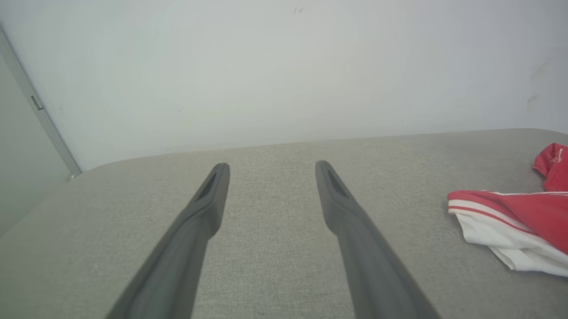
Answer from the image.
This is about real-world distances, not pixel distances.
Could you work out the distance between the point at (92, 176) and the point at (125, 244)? 24.3 cm
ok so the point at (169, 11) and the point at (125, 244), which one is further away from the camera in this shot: the point at (169, 11)
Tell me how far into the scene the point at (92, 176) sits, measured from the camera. 39.7 cm
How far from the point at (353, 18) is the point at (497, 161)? 41.3 cm
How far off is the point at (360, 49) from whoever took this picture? 53.5 cm
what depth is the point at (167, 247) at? 6.2 cm
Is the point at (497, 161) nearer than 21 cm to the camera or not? no
